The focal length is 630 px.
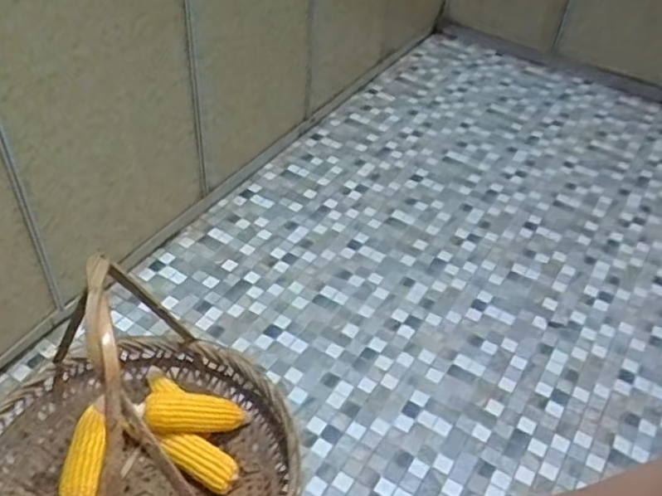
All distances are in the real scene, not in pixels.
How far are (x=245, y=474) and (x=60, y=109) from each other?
0.611 meters

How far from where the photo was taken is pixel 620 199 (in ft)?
5.044

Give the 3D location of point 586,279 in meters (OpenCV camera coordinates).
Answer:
(0.537, 0.065, 1.336)

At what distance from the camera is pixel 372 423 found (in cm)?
106.9

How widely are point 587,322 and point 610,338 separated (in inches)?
2.01

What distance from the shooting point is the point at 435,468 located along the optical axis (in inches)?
39.89

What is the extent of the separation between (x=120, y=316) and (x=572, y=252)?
950mm

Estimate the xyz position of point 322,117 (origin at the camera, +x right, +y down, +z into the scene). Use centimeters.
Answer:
(-2.3, -35.0, 170.0)

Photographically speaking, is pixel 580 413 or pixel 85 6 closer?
pixel 85 6

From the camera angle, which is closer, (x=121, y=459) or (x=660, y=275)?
(x=121, y=459)

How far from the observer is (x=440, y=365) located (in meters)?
1.159

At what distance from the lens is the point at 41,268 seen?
3.430ft

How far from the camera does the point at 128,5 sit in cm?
97.1

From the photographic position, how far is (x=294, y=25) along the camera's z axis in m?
1.334

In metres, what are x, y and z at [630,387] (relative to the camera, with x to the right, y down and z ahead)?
(0.540, 0.252, 1.147)

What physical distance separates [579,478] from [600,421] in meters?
0.114

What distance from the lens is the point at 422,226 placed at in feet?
4.682

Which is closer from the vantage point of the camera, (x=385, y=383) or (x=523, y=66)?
(x=385, y=383)

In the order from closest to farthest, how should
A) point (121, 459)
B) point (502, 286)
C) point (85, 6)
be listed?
1. point (121, 459)
2. point (85, 6)
3. point (502, 286)

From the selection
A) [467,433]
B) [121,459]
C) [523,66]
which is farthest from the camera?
[523,66]

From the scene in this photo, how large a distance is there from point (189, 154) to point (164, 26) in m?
0.292

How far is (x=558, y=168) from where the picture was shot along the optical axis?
1.610 m

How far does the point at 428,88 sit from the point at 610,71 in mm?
527
